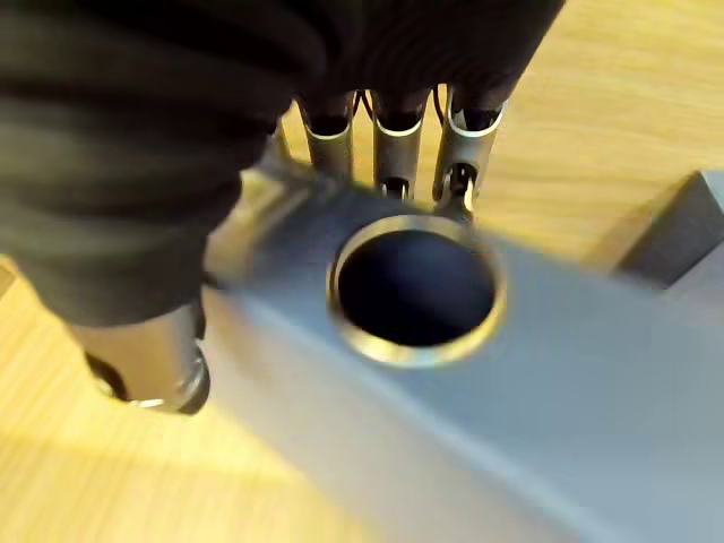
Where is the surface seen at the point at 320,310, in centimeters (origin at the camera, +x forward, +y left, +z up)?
(9.6, 0.9, -0.7)

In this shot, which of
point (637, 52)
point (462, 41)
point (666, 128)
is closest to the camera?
point (462, 41)

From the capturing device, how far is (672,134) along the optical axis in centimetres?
18.4

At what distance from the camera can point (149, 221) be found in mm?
55

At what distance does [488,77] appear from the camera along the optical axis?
0.077 metres

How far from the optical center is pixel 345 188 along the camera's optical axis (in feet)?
0.388

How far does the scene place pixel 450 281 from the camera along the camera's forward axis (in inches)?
4.29

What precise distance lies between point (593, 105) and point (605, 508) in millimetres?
200

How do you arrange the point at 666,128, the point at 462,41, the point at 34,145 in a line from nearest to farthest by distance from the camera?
1. the point at 34,145
2. the point at 462,41
3. the point at 666,128

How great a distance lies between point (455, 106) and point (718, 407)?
0.411 ft

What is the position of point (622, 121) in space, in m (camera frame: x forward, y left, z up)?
(0.188, -0.149, 0.089)

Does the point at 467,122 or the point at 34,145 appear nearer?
the point at 34,145

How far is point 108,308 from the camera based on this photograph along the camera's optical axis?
0.064 meters

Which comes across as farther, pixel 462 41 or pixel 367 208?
pixel 367 208

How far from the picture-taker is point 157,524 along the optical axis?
24.4 centimetres

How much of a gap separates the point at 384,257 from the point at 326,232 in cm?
2.1

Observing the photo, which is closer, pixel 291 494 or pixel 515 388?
pixel 515 388

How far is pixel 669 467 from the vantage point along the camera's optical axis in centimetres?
9.2

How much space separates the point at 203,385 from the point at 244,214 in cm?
5.7

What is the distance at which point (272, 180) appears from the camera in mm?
122

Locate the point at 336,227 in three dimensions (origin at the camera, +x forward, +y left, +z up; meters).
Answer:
(0.113, 0.005, 0.018)

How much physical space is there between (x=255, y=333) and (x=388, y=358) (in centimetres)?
4.7

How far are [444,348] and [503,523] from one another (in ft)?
0.156
